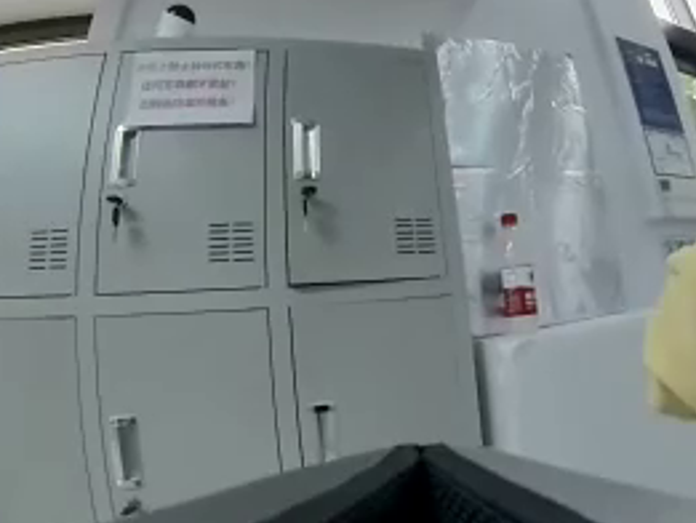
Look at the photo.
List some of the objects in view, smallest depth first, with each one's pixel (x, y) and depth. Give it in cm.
1. gray metal locker: [188, 401]; 52.3 cm
2. gray metal locker: [182, 209]; 57.4 cm
3. white paper notice: [166, 89]; 59.8 cm
4. gray metal locker: [369, 374]; 60.6 cm
5. gray metal locker: [361, 150]; 67.3 cm
6. white plastic bottle: [516, 305]; 72.0 cm
7. white paper notice: [670, 153]; 157.2 cm

